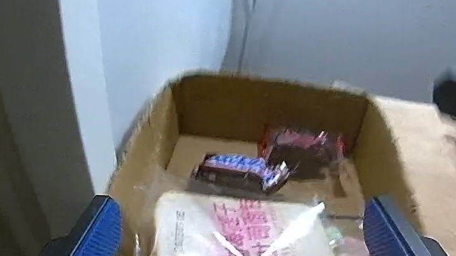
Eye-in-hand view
Would you say the small dark wrapper @ column 310, row 155 is wider than 1 inch? Yes or no?

Yes.

Should the small dark wrapper @ column 310, row 155 be moved right or left so that it lands in the horizontal middle of the photo?

Left.

